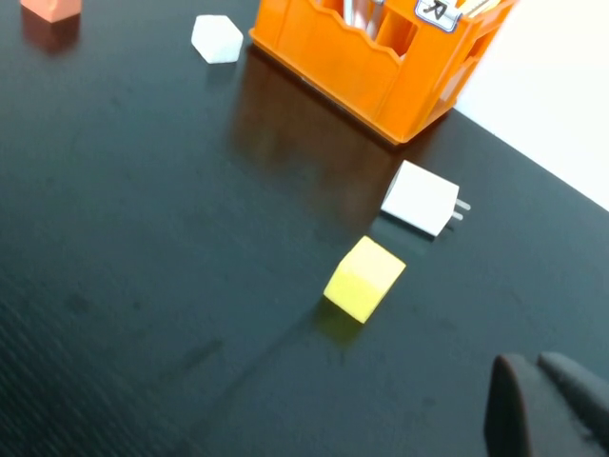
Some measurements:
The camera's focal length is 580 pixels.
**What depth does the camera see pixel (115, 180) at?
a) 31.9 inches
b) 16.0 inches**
b

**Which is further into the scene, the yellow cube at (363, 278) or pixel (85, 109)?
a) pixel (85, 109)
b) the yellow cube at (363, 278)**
a

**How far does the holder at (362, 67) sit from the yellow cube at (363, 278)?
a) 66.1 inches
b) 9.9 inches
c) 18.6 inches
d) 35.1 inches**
b

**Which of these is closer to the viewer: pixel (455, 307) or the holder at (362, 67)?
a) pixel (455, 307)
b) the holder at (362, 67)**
a

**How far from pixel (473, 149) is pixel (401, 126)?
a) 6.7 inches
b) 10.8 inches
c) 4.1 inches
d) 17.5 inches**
c

